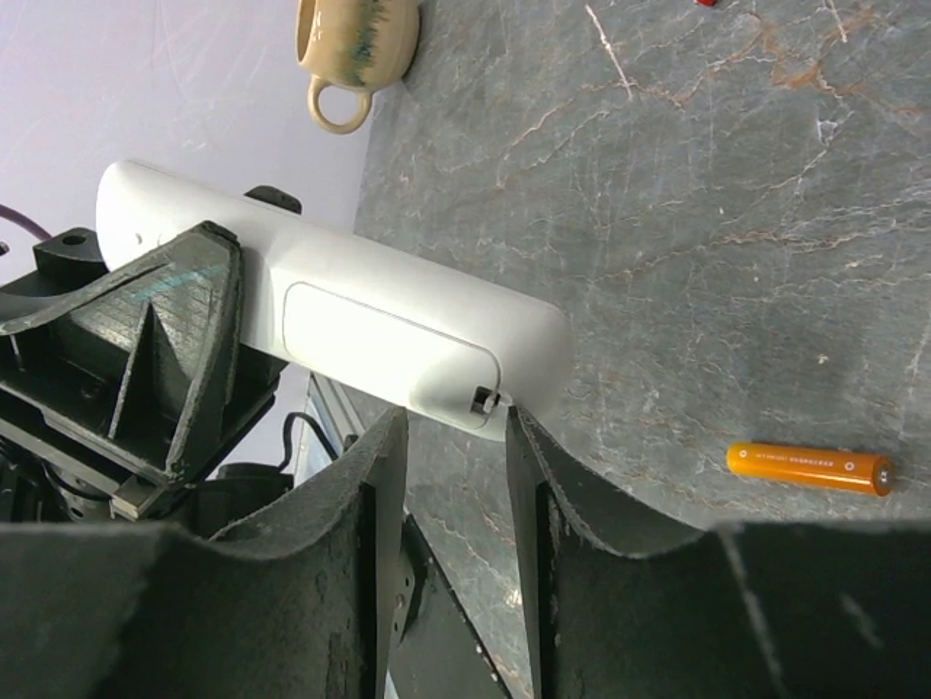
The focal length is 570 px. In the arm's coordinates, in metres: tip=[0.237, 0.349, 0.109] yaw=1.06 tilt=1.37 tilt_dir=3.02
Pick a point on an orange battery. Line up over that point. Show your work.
Orange battery: pixel (809, 466)
Spot straight below the gripper: (464, 420)
Error right in the image ≈ 0.038 m
Error up in the image ≈ -0.013 m
Image right, in the arm's axes = (cos(yaw), sin(yaw)) = (cos(1.06), sin(1.06)) = (0.489, 0.872)
Image up, in the arm's axes = (-sin(yaw), cos(yaw)) = (-0.872, 0.489)
Move = error right × image right + error up × image up = 0.038 × (0.489, 0.872) + (-0.013) × (-0.872, 0.489) = (0.030, 0.027) m
Goal = tip + move = (0.237, 0.349) + (0.030, 0.027) = (0.267, 0.376) m
Distance to move = √(0.030² + 0.027²) = 0.040 m
Lined up already (within 0.02 m)? 0.040 ≥ 0.02, so no
